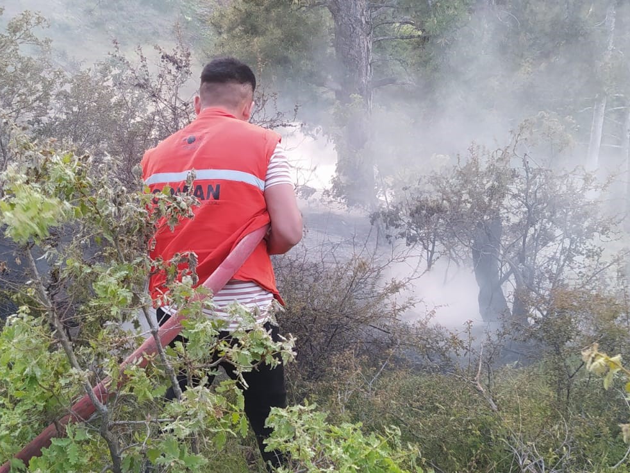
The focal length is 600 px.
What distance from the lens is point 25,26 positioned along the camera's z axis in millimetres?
5808

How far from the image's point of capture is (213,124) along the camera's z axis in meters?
2.38

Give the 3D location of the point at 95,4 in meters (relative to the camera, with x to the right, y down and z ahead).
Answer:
(-7.40, -7.80, 19.87)

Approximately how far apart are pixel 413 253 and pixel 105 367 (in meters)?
8.73

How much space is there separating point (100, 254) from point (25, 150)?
35cm

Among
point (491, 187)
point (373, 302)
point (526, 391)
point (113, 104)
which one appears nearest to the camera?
point (526, 391)

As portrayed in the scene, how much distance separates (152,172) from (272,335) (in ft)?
2.82

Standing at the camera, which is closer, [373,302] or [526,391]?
[526,391]

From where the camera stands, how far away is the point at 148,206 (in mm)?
1665

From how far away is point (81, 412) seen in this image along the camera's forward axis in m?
1.70

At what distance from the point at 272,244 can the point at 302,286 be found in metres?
2.57

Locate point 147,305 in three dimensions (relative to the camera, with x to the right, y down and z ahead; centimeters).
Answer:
(-44, 18, 156)

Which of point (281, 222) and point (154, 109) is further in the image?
point (154, 109)

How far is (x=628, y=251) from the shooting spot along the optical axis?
292 inches

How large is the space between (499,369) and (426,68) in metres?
7.06

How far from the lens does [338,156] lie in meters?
11.4

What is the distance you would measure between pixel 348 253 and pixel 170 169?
22.2ft

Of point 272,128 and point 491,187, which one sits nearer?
point 272,128

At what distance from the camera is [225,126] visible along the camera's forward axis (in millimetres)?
2336

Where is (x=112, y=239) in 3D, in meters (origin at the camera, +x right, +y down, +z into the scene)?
(-0.52, 0.01, 1.53)

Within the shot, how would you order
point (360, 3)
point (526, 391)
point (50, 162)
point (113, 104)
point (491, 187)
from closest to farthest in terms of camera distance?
1. point (50, 162)
2. point (526, 391)
3. point (113, 104)
4. point (491, 187)
5. point (360, 3)

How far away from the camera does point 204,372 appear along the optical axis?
172 cm

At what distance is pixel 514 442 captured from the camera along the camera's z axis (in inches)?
124
